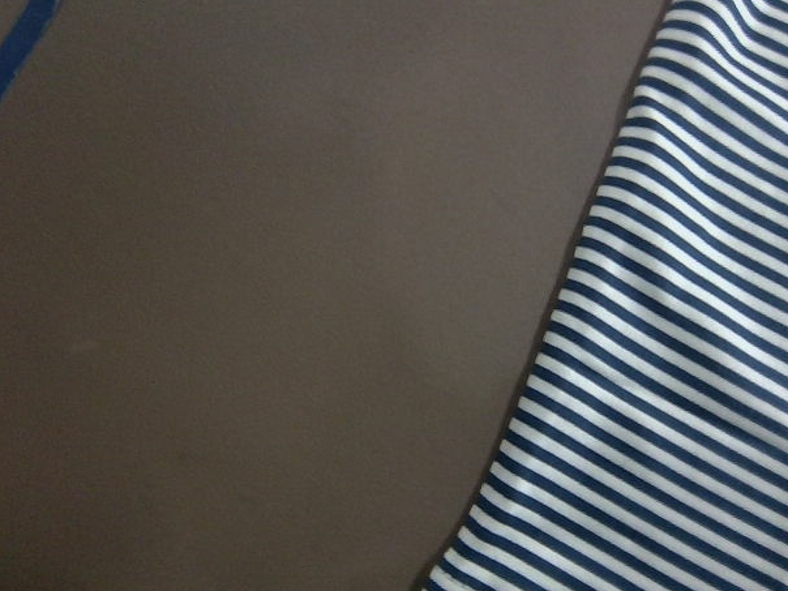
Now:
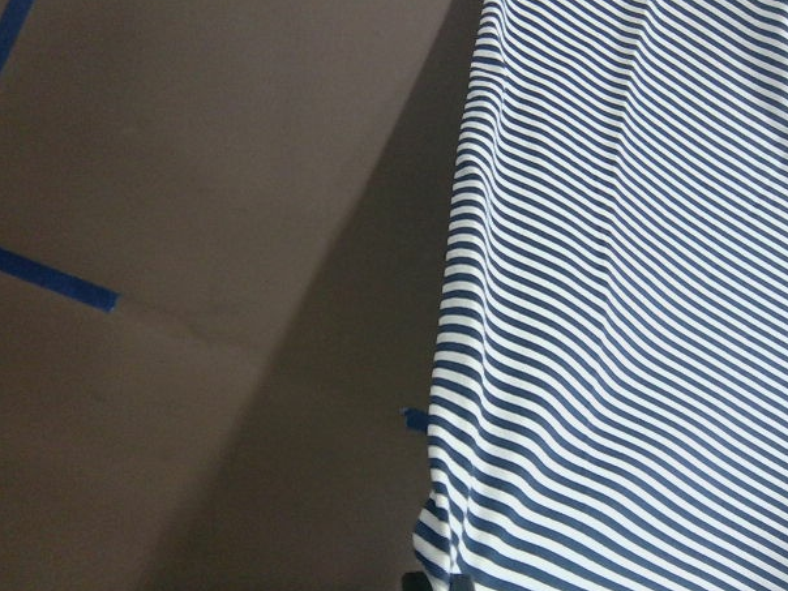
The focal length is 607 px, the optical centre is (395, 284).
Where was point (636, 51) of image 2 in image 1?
out of view
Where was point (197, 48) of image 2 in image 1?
[221, 180]
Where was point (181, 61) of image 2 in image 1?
[195, 200]
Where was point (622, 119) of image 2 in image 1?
out of view
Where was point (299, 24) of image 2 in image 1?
[384, 146]
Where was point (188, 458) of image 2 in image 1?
out of view
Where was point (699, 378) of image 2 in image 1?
out of view
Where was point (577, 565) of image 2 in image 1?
out of view
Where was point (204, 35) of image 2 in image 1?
[234, 160]
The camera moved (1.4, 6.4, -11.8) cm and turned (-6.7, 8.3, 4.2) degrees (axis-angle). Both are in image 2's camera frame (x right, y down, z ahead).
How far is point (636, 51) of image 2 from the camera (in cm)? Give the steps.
In image 1: out of view, so can't triangulate
Depth by eye ≈ 33.7 cm
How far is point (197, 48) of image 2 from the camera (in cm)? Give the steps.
In image 1: (221, 180)
Lens distortion: small
Corrected for the turn = (221, 180) rotated by (6.7, -8.3, -4.2) degrees = (104, 115)
Shift in x = 104 - 197 = -93 px
Pixels from centre = 104 - 395 = -291 px
Depth = (focal length * move right - pixels from centre * move ahead) / shift = (607 * 1.4 - (-291) * (-11.8)) / (-93) = (849.8 - 3433.8) / (-93) = -2584 / (-93) = 27.8 cm
